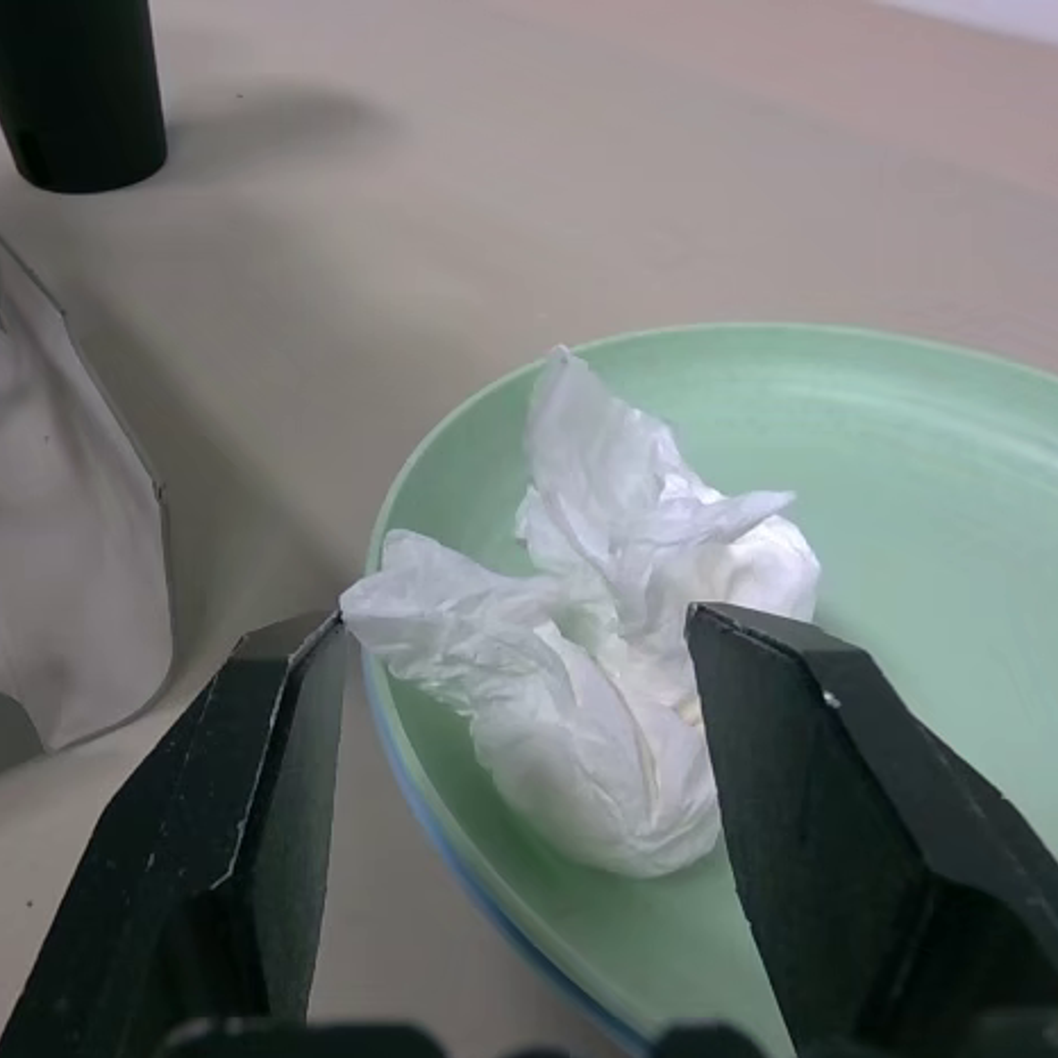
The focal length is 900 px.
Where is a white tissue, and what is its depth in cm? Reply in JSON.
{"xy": [564, 664], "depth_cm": 12.4}
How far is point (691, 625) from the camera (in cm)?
10.8
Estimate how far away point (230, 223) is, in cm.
32.2
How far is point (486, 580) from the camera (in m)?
0.126
